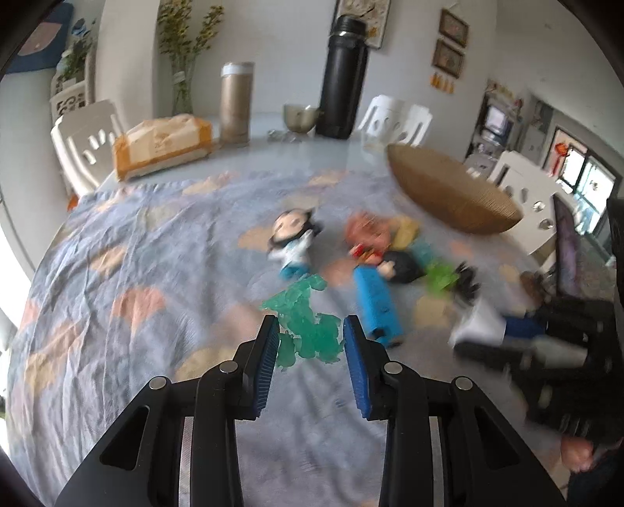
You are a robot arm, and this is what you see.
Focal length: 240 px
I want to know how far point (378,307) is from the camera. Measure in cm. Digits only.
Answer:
17.9
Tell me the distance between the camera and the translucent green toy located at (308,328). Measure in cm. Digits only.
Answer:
10.9
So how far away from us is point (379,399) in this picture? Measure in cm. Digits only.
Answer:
6.7
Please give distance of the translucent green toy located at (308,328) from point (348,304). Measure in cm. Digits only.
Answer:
9.0
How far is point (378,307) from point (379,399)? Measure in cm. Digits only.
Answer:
11.7
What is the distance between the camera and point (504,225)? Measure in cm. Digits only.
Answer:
25.0
